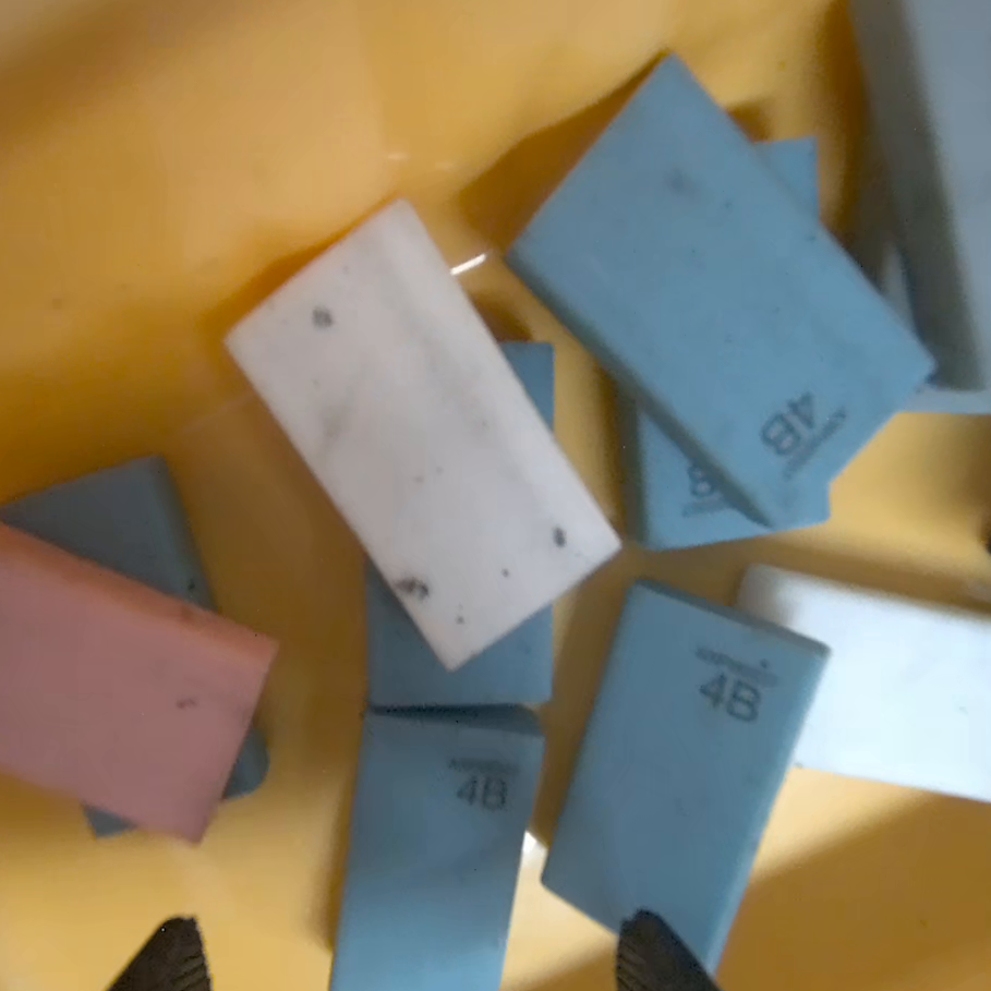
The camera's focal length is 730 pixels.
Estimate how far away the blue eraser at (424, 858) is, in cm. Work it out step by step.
Real span ≈ 2.4 cm
Edge pixels: (349, 848), (517, 872)
Apparent span = √((517 − 349)² + (872 − 848)²) = 170 px
Distance = focal length × real span ÷ apparent span = 730 × 2.4 ÷ 170 = 10.3 cm
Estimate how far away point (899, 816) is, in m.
0.115
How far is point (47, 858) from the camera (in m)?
0.109
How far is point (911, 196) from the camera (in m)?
0.082
